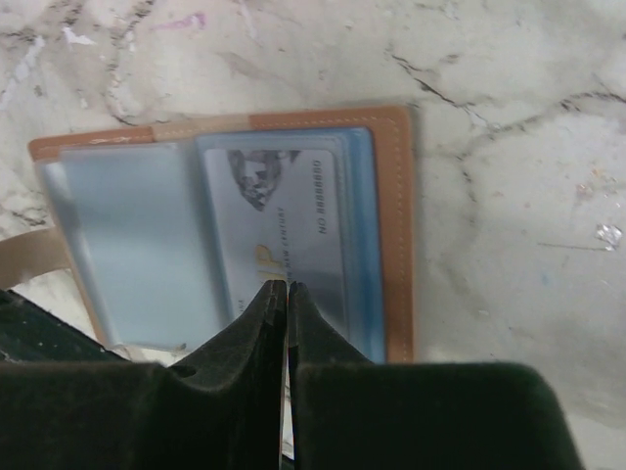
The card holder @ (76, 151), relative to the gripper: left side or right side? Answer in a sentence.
The card holder @ (76, 151) lies to the gripper's left.
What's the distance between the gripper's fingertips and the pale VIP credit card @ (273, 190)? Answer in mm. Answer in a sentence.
The pale VIP credit card @ (273, 190) is located 36 mm from the end effector's fingertips.
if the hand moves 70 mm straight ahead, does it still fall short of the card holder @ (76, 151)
No.
